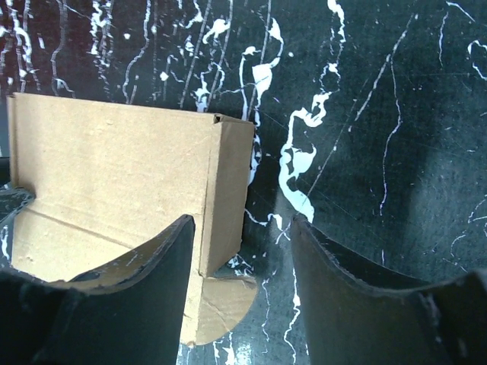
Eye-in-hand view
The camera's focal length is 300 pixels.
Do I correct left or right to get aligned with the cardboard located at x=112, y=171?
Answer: Left.
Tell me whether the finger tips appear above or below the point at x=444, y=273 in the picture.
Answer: Above.
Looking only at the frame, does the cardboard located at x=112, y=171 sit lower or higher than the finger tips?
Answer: Higher.
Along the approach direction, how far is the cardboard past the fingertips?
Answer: 1.9 inches.
